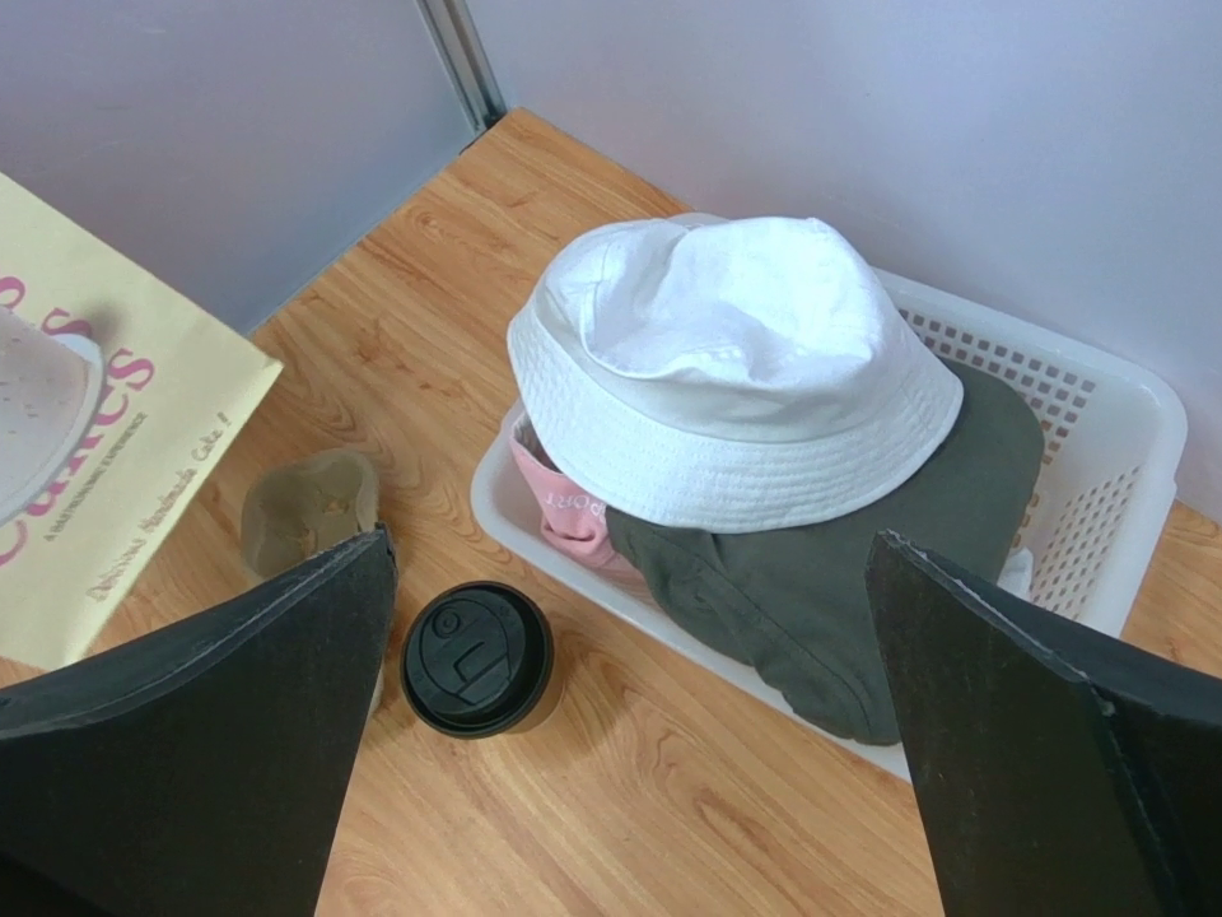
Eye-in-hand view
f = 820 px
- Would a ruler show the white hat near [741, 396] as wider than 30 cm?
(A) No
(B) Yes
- A
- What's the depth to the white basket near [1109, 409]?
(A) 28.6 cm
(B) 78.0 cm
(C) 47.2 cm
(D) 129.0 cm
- C
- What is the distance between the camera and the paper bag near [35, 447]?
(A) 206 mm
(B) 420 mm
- B
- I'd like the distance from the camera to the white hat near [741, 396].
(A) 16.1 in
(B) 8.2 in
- A
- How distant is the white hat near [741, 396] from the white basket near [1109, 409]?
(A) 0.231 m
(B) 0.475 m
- A
